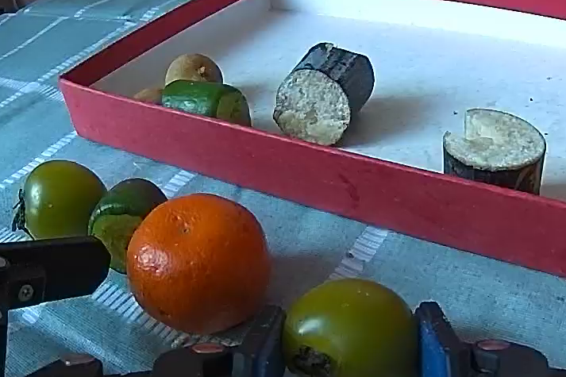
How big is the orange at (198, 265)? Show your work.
Real span ≈ 4.2 cm
Edges: (176, 197), (220, 330)
Span in pixels = √((220 − 176)² + (330 − 197)²) = 140 px
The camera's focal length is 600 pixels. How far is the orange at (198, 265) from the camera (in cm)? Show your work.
Distance from the camera = focal length × real span / span in pixels = 600 × 4.2 / 140 = 18.0 cm
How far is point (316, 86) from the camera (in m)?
0.245
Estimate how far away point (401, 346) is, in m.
0.143
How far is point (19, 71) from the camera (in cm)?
38.2
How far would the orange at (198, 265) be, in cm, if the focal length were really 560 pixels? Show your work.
Distance from the camera = focal length × real span / span in pixels = 560 × 4.2 / 140 = 16.8 cm
